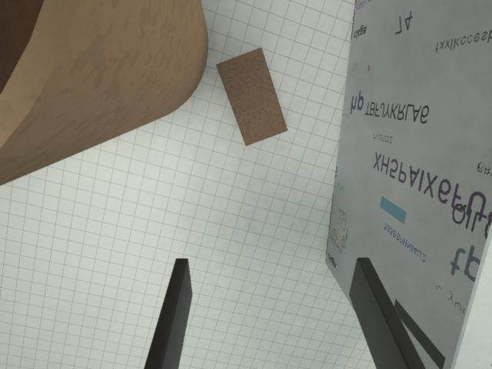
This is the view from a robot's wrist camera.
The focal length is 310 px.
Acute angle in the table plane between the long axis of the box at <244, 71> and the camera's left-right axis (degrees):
70
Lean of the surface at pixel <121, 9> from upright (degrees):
0
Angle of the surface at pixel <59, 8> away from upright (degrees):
90
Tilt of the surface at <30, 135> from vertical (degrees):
0
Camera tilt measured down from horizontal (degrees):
73
